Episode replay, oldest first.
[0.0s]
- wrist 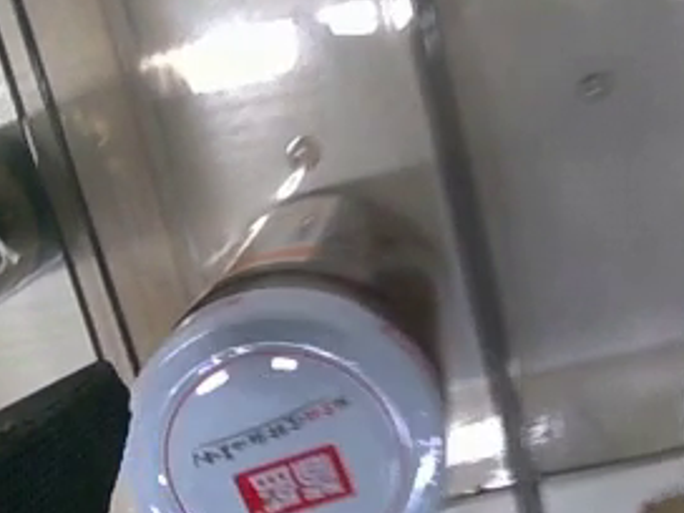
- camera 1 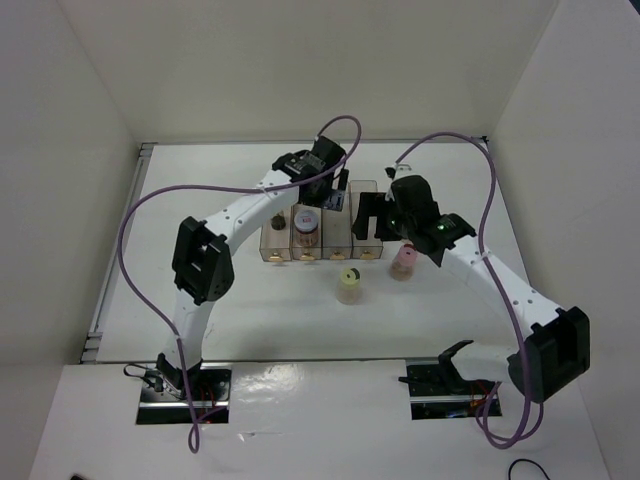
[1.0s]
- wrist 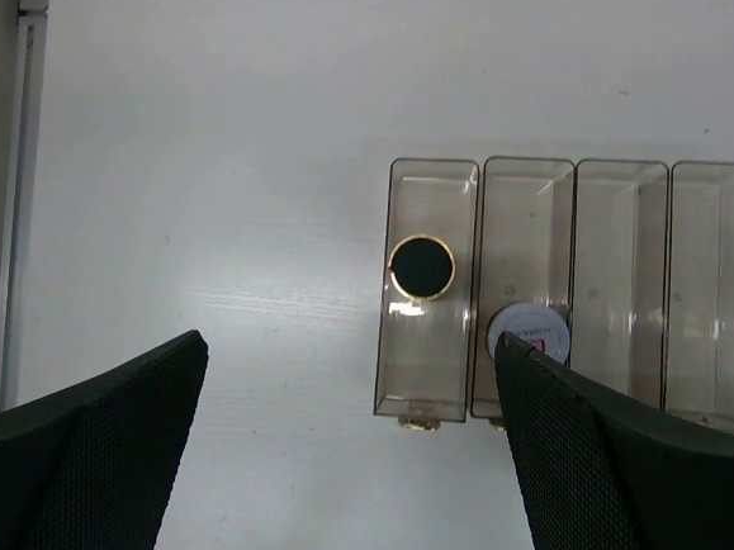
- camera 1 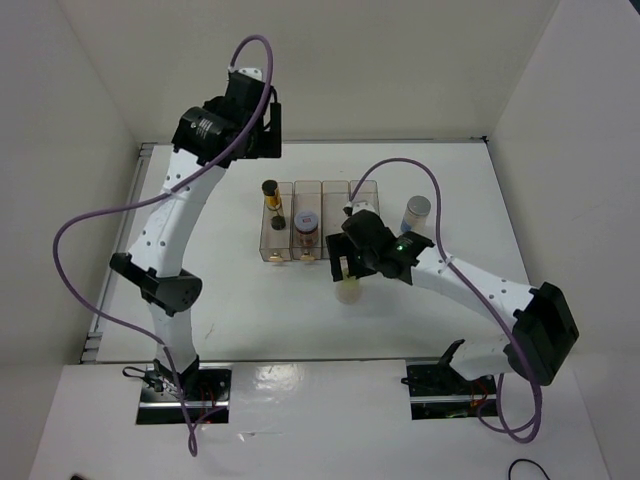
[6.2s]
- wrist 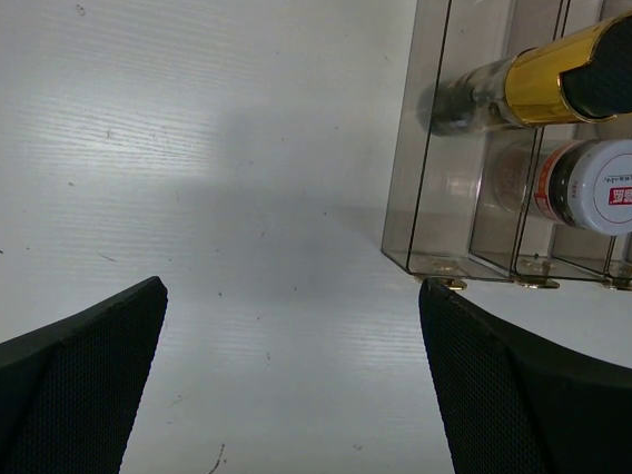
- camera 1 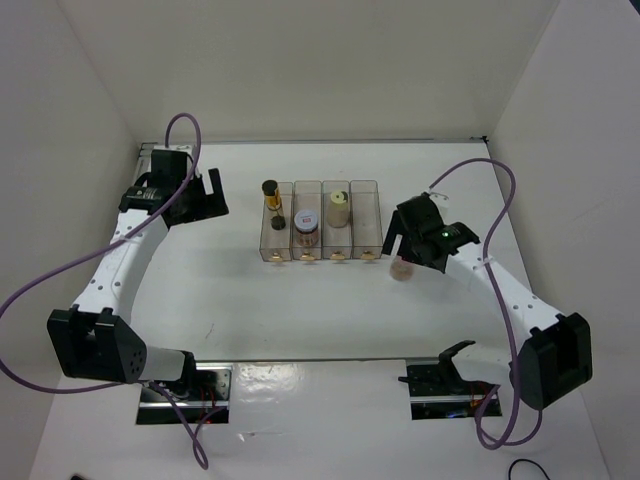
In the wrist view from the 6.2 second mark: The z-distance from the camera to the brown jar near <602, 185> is twenty-seven centimetres.
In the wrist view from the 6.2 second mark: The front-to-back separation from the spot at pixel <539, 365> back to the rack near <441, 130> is twenty-six centimetres.
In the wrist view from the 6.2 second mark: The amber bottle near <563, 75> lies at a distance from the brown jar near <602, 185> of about twelve centimetres.
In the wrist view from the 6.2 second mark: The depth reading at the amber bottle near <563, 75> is nineteen centimetres.
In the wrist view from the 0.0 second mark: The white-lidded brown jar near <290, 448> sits eighteen centimetres from the camera.
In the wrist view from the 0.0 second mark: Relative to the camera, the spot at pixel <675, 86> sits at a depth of twenty-five centimetres.
